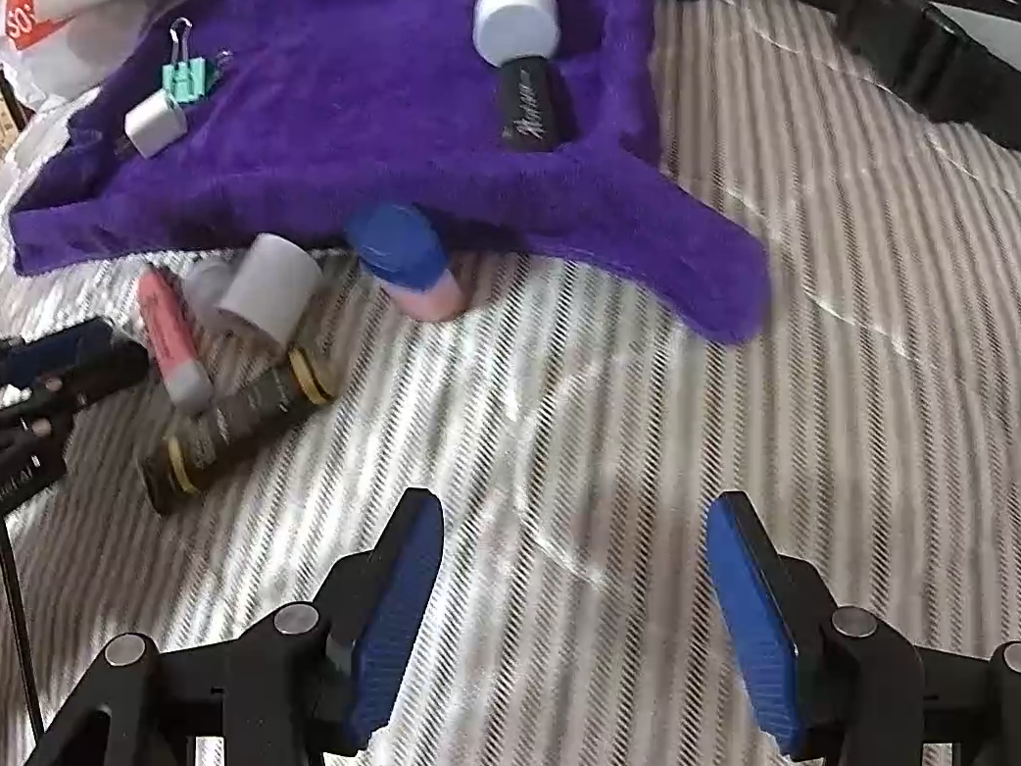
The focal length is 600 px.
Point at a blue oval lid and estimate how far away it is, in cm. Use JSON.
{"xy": [396, 242], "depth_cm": 16.6}
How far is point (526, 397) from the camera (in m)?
0.175
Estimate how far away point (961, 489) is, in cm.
14.5
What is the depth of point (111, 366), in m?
0.180
